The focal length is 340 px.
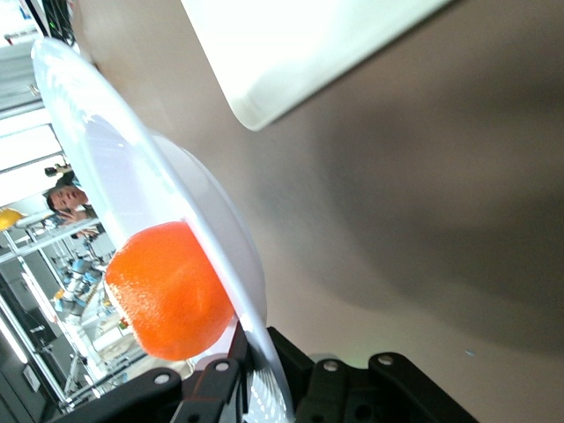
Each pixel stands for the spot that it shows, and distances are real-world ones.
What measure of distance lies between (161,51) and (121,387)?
46.1 centimetres

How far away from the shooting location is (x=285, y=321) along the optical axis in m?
0.54

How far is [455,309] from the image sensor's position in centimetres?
22.7

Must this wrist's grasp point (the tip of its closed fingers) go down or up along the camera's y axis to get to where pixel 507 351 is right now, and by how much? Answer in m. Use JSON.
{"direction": "down", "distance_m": 0.025}

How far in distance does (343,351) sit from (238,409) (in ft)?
1.04

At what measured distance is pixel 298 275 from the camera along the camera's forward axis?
1.368 ft

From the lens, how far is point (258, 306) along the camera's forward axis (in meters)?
0.15

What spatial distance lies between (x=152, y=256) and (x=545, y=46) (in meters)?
0.18

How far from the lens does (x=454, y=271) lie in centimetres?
21.5

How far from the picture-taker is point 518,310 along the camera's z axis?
19.0 cm

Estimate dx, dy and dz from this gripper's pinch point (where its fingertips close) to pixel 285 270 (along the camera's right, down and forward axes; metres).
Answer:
(0.013, 0.014, 0.278)

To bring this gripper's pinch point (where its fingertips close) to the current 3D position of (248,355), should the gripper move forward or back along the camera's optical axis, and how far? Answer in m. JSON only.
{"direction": "back", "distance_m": 0.031}

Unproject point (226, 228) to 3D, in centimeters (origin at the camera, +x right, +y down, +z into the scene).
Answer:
(-2.4, 0.7, 14.6)

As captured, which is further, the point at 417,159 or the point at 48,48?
the point at 417,159

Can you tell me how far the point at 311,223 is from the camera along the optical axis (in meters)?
0.34

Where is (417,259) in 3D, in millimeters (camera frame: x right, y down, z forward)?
(93, 32, 237)

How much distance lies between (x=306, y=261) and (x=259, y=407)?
22.7 cm

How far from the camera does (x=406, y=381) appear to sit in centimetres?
9.9

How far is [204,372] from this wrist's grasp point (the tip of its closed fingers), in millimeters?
52

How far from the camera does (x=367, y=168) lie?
240 mm

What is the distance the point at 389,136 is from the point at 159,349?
17.4 centimetres

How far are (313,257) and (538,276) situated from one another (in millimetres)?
215

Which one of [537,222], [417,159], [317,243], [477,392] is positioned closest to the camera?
[537,222]

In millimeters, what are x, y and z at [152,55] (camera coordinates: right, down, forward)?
(-191, -230, 493)

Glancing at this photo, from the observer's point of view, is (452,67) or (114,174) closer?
(452,67)

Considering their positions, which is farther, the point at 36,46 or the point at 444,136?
the point at 444,136

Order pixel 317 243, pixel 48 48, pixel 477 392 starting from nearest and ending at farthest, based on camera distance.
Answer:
pixel 48 48, pixel 477 392, pixel 317 243
